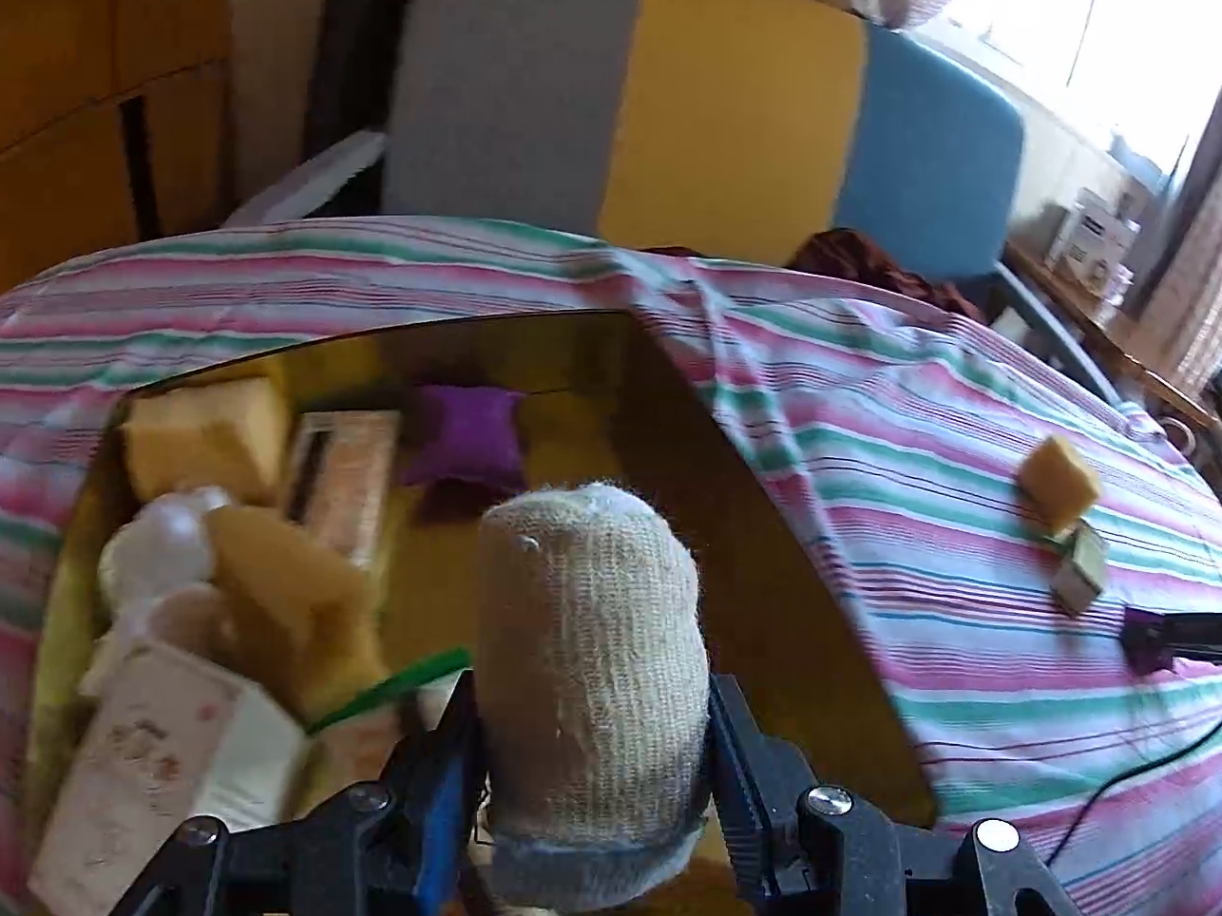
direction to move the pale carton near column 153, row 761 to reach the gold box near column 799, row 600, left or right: right
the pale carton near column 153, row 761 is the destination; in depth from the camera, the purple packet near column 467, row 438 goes closer
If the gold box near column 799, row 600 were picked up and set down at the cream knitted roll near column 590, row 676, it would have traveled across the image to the left.
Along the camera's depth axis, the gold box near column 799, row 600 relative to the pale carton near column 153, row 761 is farther.
